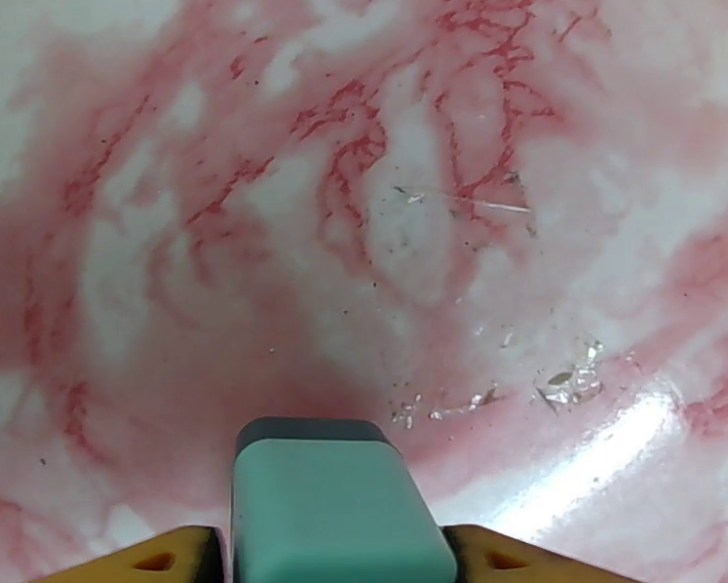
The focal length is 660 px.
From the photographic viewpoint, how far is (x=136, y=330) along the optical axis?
0.13 m

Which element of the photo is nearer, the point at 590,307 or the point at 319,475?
the point at 319,475

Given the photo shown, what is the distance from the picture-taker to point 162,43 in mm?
119

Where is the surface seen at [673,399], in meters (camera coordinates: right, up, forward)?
(0.069, -0.025, 0.132)

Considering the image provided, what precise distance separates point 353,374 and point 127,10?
0.09m

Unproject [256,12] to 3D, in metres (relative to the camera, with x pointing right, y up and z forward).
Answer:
(-0.021, 0.054, 0.119)

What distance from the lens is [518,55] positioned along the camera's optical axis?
12.1cm

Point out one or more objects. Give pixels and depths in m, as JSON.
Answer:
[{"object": "teal plug", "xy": [318, 478], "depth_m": 0.089}]

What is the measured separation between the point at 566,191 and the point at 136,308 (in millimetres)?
89

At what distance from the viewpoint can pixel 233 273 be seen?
126mm

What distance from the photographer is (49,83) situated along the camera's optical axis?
4.70 inches

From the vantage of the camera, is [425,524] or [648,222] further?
[648,222]

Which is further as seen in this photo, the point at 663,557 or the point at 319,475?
the point at 663,557

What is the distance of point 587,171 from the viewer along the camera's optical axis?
12.5 centimetres

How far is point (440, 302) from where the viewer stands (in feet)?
0.42

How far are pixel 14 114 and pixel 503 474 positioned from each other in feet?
0.42

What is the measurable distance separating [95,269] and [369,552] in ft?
0.27

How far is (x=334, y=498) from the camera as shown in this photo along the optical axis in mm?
84
